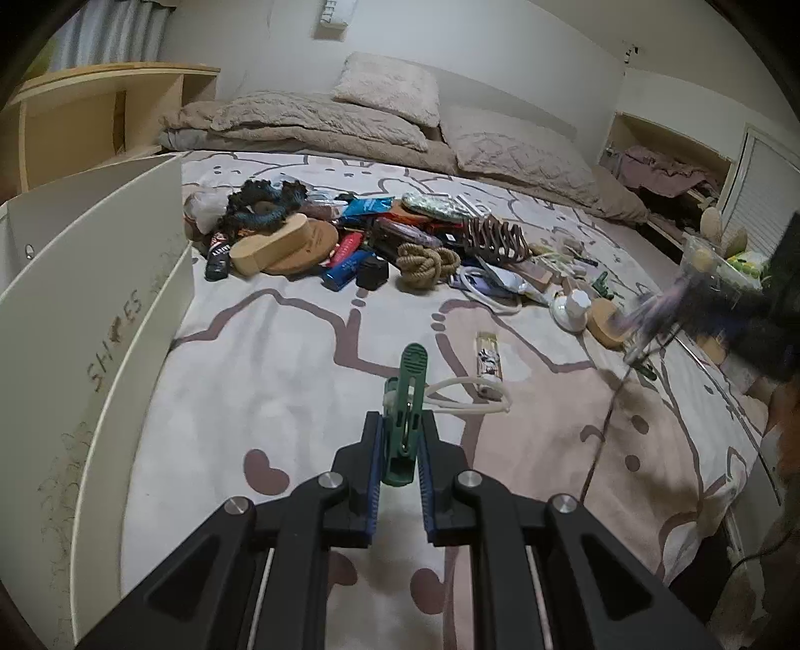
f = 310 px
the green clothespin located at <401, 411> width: 14 mm
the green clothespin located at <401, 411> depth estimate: 108 mm
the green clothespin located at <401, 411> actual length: 54 mm
